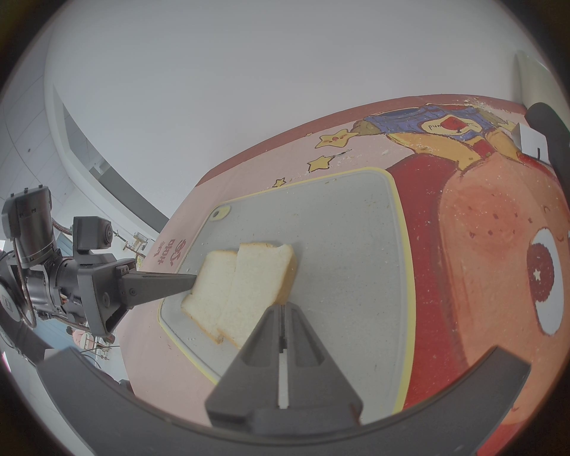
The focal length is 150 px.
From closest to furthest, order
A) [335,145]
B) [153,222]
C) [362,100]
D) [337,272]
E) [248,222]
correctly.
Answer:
[337,272], [248,222], [335,145], [362,100], [153,222]

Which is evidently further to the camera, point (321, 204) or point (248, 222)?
point (248, 222)

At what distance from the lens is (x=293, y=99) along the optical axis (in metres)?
0.293

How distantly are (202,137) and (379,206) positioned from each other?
0.558m

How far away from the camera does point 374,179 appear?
121 mm

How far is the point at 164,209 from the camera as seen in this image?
98.5 cm

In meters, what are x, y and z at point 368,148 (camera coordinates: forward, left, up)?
(0.157, -0.099, 0.094)

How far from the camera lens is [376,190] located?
0.113 meters

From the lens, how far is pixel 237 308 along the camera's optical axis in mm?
96

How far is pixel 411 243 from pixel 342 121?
0.872 feet

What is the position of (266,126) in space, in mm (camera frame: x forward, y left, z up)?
(365, 48, 271)

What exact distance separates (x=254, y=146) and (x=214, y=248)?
0.357 m

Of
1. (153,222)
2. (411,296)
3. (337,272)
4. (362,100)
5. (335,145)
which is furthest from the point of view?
(153,222)

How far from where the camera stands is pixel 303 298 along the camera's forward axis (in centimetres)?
9.1

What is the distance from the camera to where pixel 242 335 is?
0.269ft

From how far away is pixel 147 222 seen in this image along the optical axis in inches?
71.74

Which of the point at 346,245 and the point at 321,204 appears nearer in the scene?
the point at 346,245

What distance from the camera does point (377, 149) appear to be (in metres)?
0.149

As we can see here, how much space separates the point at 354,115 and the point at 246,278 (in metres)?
0.324

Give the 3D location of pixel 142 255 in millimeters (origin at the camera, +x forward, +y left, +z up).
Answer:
(2010, 2387, -449)

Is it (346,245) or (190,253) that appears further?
(190,253)

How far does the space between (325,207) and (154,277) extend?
0.531 feet

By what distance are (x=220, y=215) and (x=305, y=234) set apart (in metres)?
0.151
